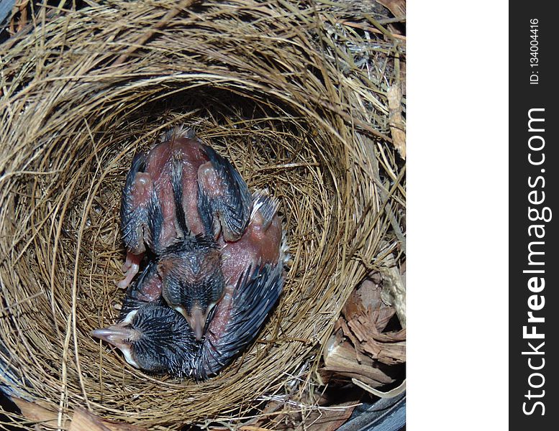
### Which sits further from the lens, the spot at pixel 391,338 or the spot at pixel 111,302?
spot at pixel 111,302

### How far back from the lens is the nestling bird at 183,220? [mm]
195

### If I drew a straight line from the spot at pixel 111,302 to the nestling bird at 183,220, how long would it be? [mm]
36

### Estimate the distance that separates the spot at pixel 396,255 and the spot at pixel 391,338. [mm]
20

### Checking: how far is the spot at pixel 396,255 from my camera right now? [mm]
183

